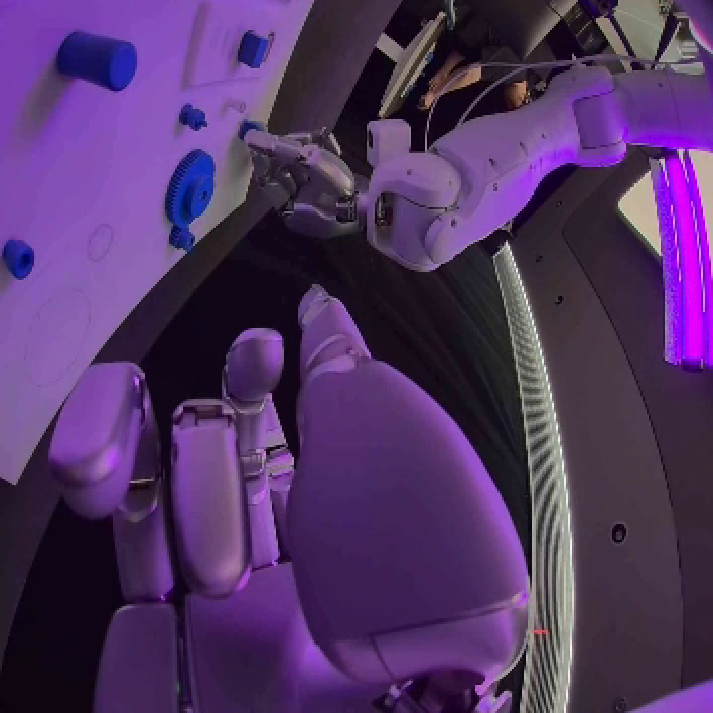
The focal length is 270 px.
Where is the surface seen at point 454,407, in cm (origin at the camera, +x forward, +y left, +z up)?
(102.7, -38.4, -15.3)

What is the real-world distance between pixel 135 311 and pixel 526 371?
6.816ft

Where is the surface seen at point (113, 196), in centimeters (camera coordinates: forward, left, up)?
(12.4, 15.4, 9.2)

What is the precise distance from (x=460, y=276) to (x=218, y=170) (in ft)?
5.77

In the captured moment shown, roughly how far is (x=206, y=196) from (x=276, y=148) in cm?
8.1

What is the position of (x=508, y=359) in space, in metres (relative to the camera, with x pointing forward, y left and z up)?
(1.766, -1.065, 0.006)

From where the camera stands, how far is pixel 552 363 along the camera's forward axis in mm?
1609

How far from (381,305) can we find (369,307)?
0.241ft

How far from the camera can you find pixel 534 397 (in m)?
1.58

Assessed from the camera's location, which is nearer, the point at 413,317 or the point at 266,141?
the point at 266,141

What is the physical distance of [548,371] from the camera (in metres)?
1.61

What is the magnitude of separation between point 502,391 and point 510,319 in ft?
3.11

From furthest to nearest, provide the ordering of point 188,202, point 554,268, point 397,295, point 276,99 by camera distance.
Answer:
point 554,268 > point 397,295 > point 276,99 > point 188,202

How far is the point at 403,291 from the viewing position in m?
1.16

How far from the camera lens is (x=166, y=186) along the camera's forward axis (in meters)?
0.18

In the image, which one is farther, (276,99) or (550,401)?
(550,401)

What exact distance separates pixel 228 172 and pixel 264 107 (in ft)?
0.24

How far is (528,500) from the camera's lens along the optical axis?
3.966 ft

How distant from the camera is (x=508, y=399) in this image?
4.816ft

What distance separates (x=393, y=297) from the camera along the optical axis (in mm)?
1077

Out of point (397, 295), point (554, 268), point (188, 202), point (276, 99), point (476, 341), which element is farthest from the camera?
point (554, 268)

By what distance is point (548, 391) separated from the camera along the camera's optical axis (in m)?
1.52

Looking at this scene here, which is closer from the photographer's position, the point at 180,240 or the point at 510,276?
the point at 180,240
